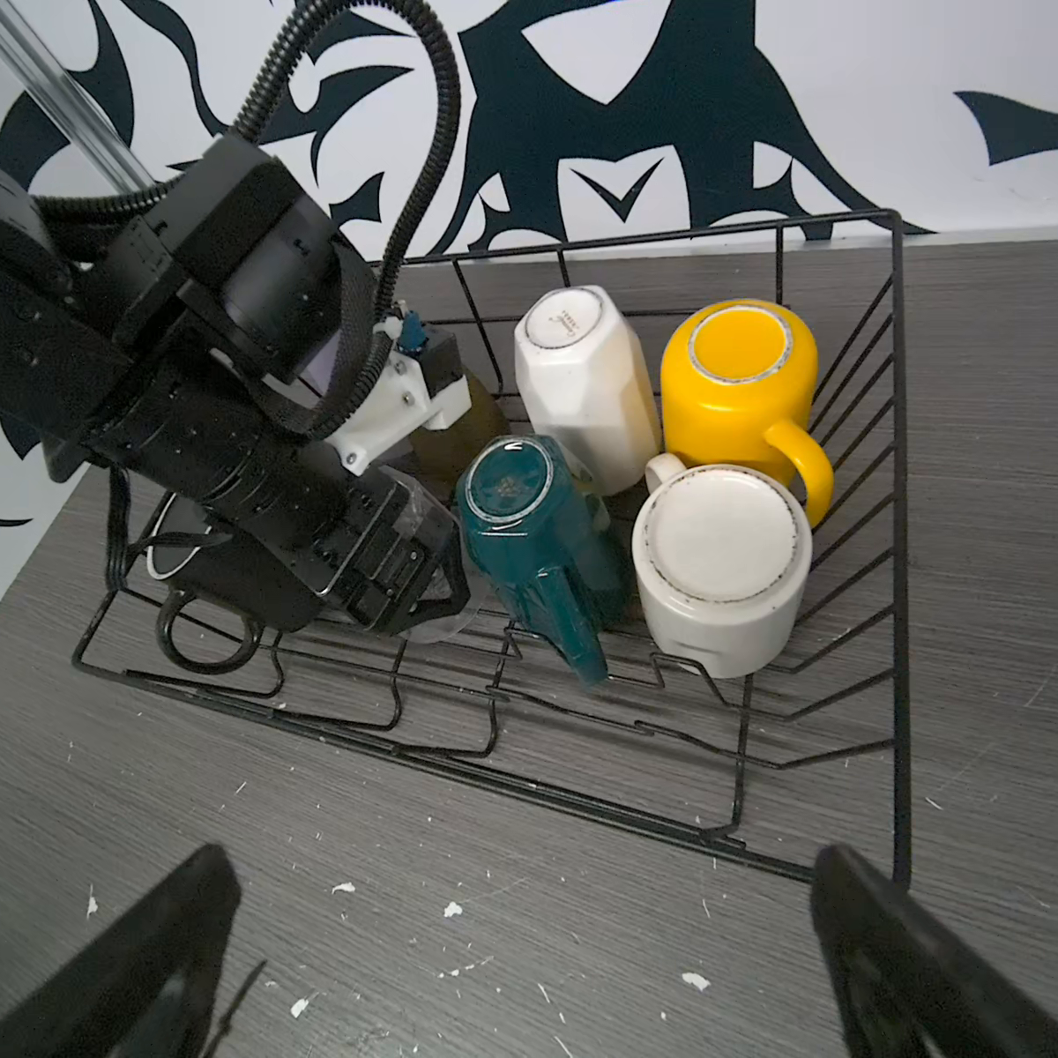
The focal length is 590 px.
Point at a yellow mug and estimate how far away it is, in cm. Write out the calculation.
Pixel: (742, 350)
Edges: (663, 428), (810, 408)
Size in the image = √((810 - 663)² + (428 - 408)²) = 148 px
Actual size ≈ 7.5 cm
Depth = focal length · actual size / size in the image = 590 · 7.5 / 148 = 29.9 cm
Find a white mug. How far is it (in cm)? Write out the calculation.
Pixel: (718, 526)
Edges: (633, 552), (803, 588)
Size in the image = √((803 - 633)² + (588 - 552)²) = 174 px
Actual size ≈ 7.8 cm
Depth = focal length · actual size / size in the image = 590 · 7.8 / 174 = 26.4 cm
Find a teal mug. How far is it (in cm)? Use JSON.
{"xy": [542, 545], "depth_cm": 29.1}
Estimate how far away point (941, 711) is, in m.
0.315
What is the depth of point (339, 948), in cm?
35.6
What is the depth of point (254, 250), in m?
0.210
